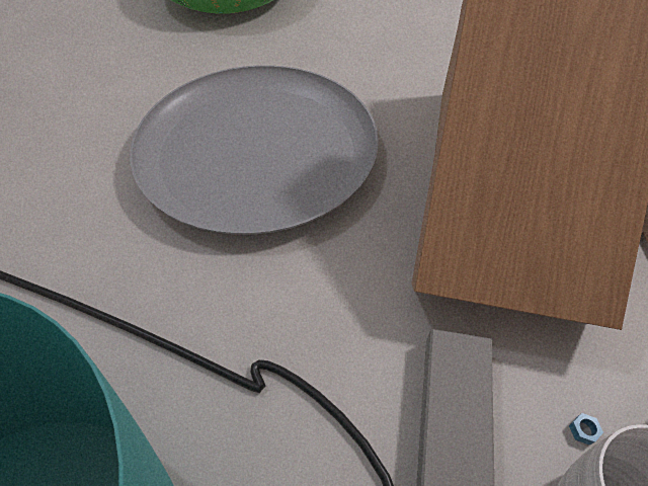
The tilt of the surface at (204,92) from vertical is 57 degrees.
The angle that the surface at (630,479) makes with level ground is 82 degrees.
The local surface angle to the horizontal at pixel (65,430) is 0 degrees.
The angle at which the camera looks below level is 53 degrees.
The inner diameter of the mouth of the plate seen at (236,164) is 184 mm.
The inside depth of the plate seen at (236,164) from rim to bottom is 13 mm.
